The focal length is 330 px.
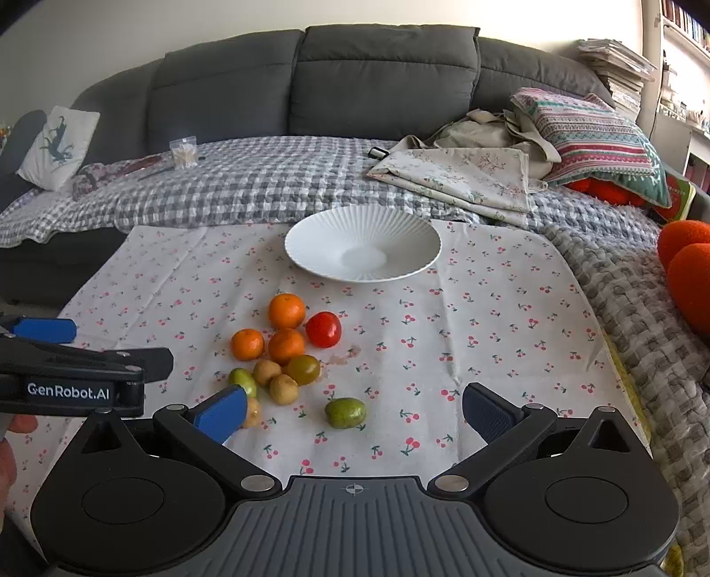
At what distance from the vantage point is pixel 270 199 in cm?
56.3

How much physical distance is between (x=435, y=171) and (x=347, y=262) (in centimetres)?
31.7

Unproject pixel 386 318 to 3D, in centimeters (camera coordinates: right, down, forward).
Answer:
(3.5, 1.3, 38.3)

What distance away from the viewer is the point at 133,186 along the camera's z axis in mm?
626

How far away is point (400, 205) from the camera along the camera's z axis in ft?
1.811

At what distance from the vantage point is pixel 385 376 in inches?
12.45

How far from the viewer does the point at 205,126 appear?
94.0 centimetres

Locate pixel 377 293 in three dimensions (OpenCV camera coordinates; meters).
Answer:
(0.027, -0.017, 0.422)

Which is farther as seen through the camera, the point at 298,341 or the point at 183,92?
the point at 183,92

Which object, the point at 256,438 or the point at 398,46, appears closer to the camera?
the point at 256,438

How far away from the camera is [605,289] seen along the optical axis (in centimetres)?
35.4

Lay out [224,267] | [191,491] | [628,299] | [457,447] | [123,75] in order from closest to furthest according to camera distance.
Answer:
[191,491] < [457,447] < [628,299] < [224,267] < [123,75]

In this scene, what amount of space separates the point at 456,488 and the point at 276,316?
0.323 m

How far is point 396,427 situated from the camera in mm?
272

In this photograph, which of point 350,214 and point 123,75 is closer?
point 350,214

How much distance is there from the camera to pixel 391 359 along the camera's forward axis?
1.093 ft

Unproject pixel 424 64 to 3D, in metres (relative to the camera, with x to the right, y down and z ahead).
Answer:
(0.211, -0.750, 0.809)

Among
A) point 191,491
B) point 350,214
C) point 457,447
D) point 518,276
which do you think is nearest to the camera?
point 191,491

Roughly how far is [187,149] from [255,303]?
0.564m

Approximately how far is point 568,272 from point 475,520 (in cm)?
46.8

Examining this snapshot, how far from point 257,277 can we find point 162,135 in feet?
3.234

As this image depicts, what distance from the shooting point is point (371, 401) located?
0.295 meters

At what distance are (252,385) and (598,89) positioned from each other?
1.351m
